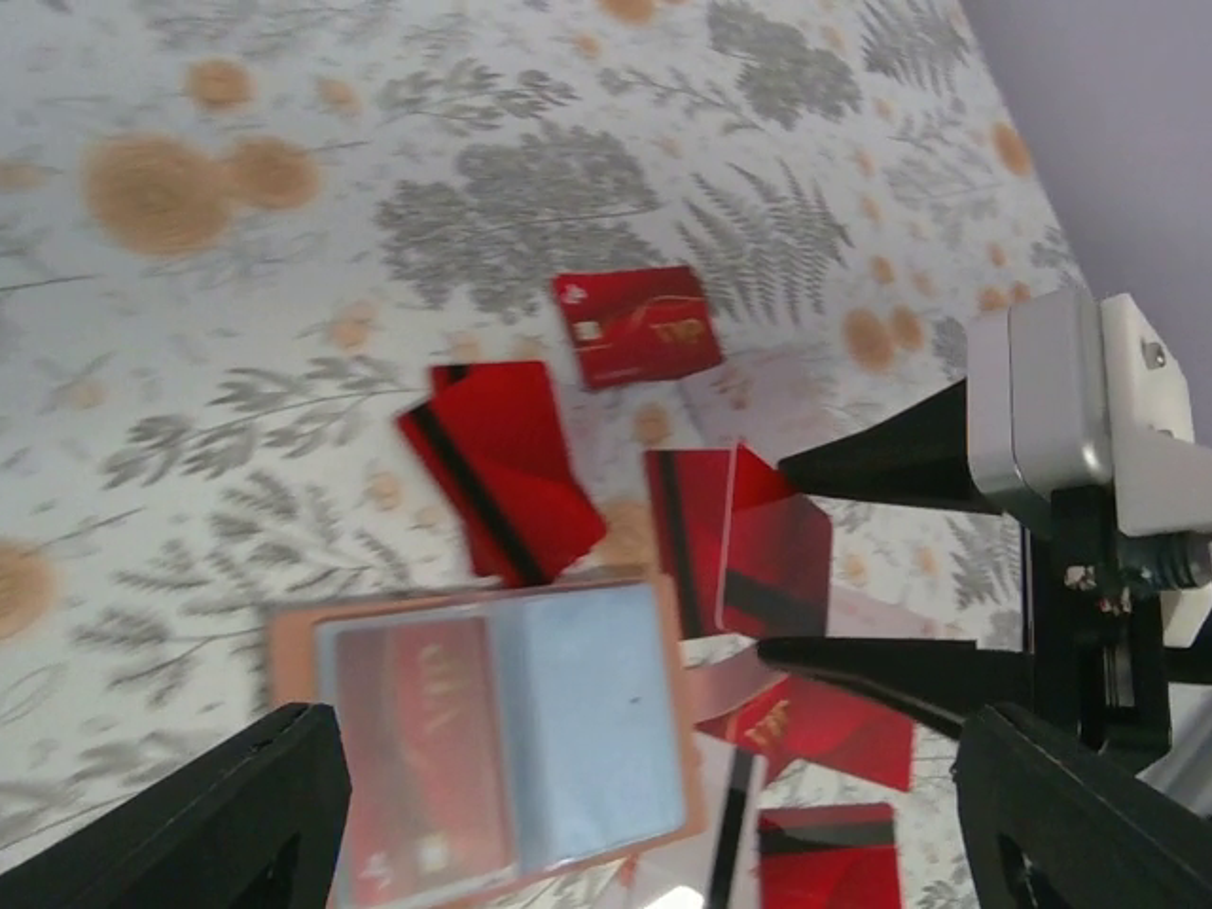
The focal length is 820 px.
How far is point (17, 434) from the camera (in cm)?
24.6
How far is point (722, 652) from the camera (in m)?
0.37
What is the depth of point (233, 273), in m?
0.29
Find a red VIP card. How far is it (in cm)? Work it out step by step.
Pixel: (639, 322)
Edges: (631, 271), (645, 380)
Size in the image = sqrt((645 - 631)^2 + (380 - 271)^2) = 110 px
True size ≈ 5.5 cm
Depth = focal length * true size / size in the image = 820 * 5.5 / 110 = 41.0 cm
